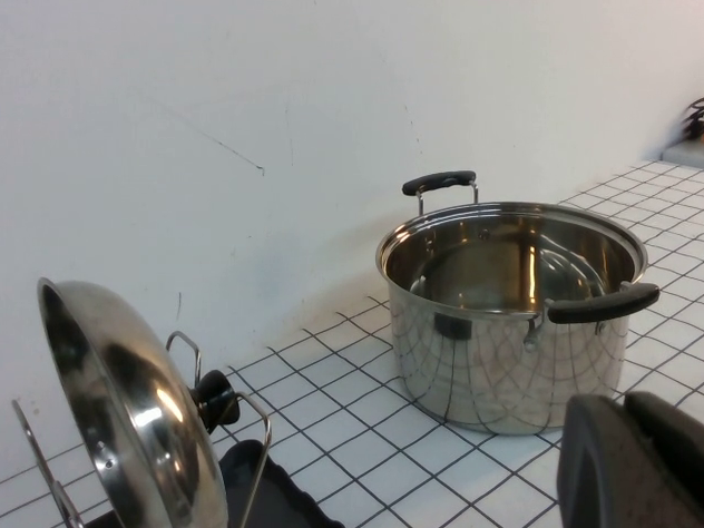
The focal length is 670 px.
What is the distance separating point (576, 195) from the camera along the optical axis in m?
1.04

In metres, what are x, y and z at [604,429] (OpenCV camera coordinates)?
(0.036, 0.023, 0.095)

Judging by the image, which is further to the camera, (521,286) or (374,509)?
(521,286)

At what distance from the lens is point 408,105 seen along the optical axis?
0.77 metres

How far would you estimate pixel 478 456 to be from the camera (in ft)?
1.82

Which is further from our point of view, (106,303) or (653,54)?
(653,54)

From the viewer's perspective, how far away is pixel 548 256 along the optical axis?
0.66 m

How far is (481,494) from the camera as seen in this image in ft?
1.71

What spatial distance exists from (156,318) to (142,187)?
0.13 m

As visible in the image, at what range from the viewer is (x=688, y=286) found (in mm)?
760

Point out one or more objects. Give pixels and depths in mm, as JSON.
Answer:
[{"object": "lid", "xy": [125, 416], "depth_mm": 320}]

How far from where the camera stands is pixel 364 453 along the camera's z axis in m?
0.57

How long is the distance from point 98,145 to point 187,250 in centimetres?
13.3

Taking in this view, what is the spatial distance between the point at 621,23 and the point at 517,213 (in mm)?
460

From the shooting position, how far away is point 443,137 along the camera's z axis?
819mm

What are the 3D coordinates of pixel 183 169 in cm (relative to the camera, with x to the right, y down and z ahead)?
(-15.5, -8.7, 62.1)

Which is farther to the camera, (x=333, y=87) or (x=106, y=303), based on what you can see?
(x=333, y=87)

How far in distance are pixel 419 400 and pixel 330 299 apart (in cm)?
21.9
